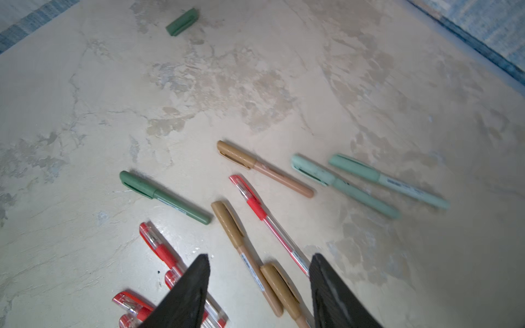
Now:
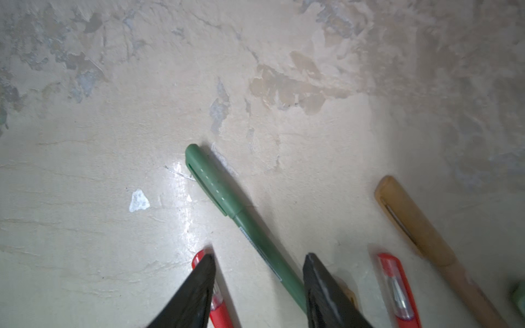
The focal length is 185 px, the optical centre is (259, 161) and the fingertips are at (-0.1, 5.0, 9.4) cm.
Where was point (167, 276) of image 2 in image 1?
[129, 249]
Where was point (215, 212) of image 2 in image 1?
[146, 201]
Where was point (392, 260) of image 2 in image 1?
[234, 176]
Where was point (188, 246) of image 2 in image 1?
[136, 226]
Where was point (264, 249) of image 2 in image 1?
[174, 203]
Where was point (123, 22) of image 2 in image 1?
[70, 130]
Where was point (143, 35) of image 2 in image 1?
[83, 132]
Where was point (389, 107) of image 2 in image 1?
[214, 112]
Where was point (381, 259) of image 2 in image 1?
[233, 180]
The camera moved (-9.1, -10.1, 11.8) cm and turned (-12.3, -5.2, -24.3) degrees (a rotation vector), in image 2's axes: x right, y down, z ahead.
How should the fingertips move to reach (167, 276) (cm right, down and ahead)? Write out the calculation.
Same point in image 1: (129, 249)
Lens distortion: small
Corrected for the turn = (129, 249) rotated by (12.3, 5.2, 24.3) degrees = (143, 151)
Disparity in y = 151 - 276 = -125 px
Pixels from centre = 151 - 161 = -10 px
Depth = (focal length * move down - pixels from centre * move ahead) / disparity = (185 * (-10.1) - (-10) * 11.8) / (-125) = (-1868.5 - (-118)) / (-125) = -1750.5 / (-125) = 14.0 cm
Right of the camera: about -7.0 cm
Down from the camera: about 8.1 cm
Offset = (right, down, depth) - fingertips = (-7.0, 8.1, 14.0) - (-0.1, 5.0, 9.4) = (-6.9, 3.1, 4.6) cm
If I closed now, would that point be between the fingertips? no
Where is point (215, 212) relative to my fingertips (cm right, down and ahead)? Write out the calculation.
Same point in image 1: (146, 201)
Lens distortion: small
Corrected for the turn = (146, 201) rotated by (12.3, 5.2, 24.3) degrees = (169, 117)
Disparity in y = 117 - 212 = -95 px
Pixels from centre = 117 - 161 = -44 px
Depth = (focal length * move down - pixels from centre * move ahead) / disparity = (185 * (-10.1) - (-44) * 11.8) / (-95) = (-1868.5 - (-519.2)) / (-95) = -1349.3 / (-95) = 14.2 cm
Right of the camera: about -3.4 cm
Down from the camera: about 3.7 cm
Offset = (right, down, depth) - fingertips = (-3.4, 3.7, 14.2) - (-0.1, 5.0, 9.4) = (-3.3, -1.3, 4.8) cm
If I closed now, would that point be between the fingertips? no
